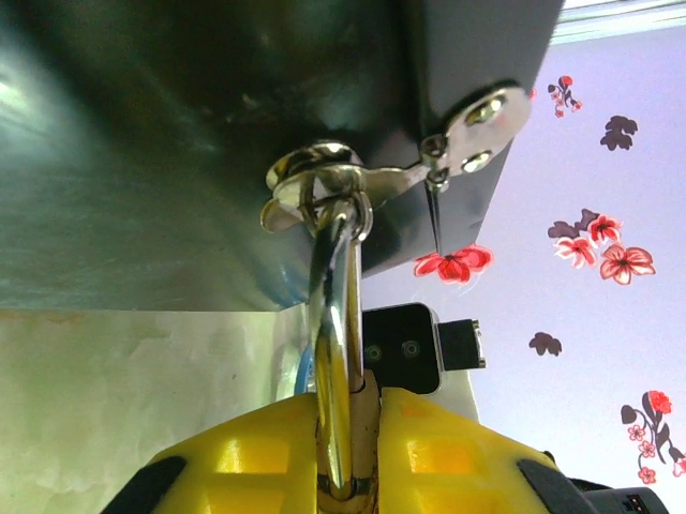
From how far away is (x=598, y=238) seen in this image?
60.6 centimetres

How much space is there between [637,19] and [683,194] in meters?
0.28

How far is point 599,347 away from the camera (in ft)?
1.90

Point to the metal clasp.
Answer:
[323,187]

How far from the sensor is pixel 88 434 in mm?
148

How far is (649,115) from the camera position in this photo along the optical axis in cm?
62.1

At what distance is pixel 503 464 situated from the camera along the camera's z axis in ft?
0.20

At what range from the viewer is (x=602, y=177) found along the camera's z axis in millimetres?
620

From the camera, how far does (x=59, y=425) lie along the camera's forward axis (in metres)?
0.14

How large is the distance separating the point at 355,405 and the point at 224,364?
0.18 metres

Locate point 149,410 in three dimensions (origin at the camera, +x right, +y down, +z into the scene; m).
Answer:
(-0.083, 0.066, 0.179)

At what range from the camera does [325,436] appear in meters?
0.07

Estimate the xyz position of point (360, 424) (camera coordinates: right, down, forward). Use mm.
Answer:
(3, 32, 79)

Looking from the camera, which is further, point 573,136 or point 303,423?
point 573,136

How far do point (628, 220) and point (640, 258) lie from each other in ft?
0.19

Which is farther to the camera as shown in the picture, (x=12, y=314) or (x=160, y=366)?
(x=160, y=366)

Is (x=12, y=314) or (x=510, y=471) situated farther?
(x=12, y=314)

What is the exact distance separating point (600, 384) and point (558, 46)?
523mm
